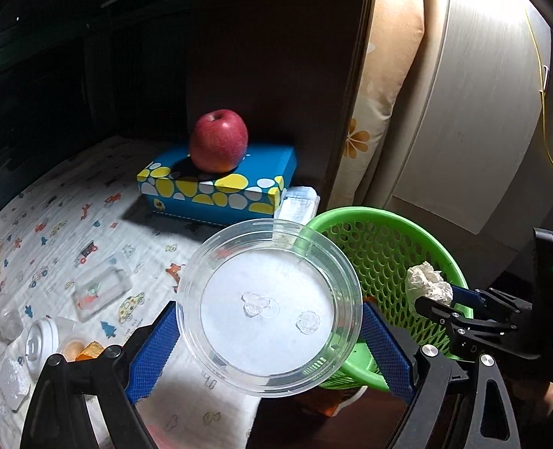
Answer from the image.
[INFO] nearer item, the blue spotted box vs the spot at <112, 205>: blue spotted box
[INFO] the spot at <278, 309> camera depth (millimeters): 116
[INFO] pixel of the cloth-covered bench: <79, 224>
[INFO] the spot at <322, 282> / the spot at <135, 302> distance (millimeters): 253
[INFO] can see the red apple: Yes
